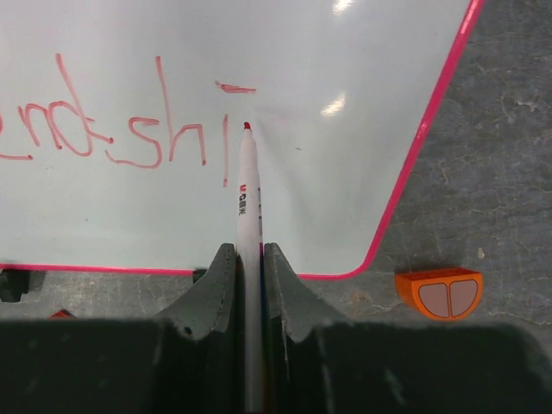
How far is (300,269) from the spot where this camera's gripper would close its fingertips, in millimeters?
130

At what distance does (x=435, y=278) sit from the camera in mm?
321

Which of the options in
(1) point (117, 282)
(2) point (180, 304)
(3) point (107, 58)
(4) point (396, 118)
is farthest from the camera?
(1) point (117, 282)

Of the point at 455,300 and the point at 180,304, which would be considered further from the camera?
the point at 455,300

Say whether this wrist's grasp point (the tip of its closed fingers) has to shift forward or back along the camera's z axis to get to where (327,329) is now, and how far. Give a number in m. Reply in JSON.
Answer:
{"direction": "back", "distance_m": 0.116}

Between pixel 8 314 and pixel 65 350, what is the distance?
13.63 inches

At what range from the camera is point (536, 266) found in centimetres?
36.6

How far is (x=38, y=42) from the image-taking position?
0.522 feet

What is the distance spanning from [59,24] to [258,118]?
0.10 meters

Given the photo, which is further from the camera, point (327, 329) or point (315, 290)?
point (315, 290)

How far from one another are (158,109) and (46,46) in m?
0.06

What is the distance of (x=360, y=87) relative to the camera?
0.17 metres

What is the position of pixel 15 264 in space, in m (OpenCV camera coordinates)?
(-0.200, 0.044, 0.272)

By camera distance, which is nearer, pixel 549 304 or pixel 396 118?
pixel 396 118

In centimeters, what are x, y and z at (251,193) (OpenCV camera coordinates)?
(-1.0, -0.5, 15.3)

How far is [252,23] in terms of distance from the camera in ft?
0.51

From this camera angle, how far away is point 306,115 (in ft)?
0.60

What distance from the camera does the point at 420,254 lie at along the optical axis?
1.144 ft

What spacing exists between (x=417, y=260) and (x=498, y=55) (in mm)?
209

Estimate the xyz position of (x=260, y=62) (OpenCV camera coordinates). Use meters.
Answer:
(-0.007, -0.065, 0.166)

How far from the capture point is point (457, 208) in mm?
354

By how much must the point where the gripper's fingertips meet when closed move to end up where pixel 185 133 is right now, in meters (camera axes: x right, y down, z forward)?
(-0.038, -0.056, 0.043)

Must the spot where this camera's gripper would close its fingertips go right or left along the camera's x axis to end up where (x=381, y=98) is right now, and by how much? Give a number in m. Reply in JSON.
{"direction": "right", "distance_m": 0.059}

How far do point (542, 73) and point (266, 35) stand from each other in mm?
337

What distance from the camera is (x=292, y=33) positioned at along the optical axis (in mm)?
157

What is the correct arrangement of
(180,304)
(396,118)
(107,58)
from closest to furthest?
(180,304) → (107,58) → (396,118)

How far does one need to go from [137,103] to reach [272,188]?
8.6cm
